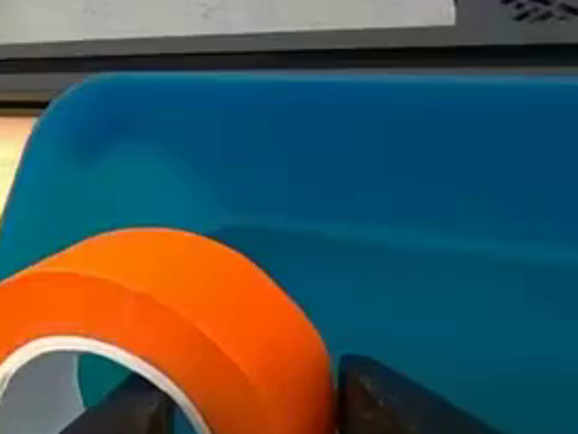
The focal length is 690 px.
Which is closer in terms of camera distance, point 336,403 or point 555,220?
point 336,403

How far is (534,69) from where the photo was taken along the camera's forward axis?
184mm

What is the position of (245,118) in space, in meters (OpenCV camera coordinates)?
(-0.010, -0.021, 0.151)

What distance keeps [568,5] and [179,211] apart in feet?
1.345

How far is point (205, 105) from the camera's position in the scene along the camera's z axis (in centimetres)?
15.0

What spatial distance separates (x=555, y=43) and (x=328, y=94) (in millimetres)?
71

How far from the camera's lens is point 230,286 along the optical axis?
96 millimetres

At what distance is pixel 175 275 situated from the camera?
0.093 metres

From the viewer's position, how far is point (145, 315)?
8.7 centimetres

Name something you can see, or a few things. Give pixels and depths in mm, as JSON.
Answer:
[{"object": "orange tape roll", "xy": [249, 386], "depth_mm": 86}]

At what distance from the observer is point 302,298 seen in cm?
19.0

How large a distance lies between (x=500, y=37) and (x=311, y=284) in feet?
0.256

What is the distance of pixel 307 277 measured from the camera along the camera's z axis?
191 mm

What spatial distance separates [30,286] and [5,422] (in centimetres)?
2.5

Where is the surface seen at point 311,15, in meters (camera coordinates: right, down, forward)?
(0.034, -0.360, 1.288)

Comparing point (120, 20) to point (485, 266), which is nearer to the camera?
point (485, 266)

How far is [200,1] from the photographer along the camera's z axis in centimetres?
138.8

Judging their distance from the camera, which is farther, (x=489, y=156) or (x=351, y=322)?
(x=351, y=322)
